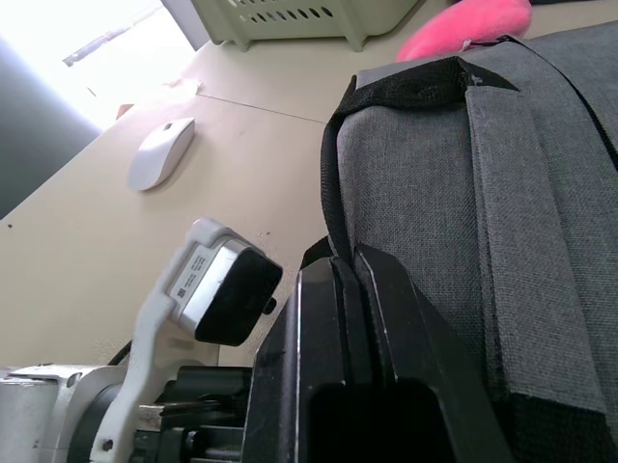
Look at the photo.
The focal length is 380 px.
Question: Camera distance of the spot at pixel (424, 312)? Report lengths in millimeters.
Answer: 69 millimetres.

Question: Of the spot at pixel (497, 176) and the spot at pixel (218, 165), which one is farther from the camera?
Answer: The spot at pixel (218, 165).

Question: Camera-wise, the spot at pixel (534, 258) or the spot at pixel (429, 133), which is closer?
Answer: The spot at pixel (534, 258).

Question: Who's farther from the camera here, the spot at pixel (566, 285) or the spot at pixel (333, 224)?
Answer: The spot at pixel (333, 224).

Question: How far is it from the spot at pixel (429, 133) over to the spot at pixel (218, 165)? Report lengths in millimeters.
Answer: 292 millimetres.

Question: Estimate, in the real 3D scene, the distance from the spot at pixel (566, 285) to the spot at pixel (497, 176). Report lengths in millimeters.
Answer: 33 millimetres.

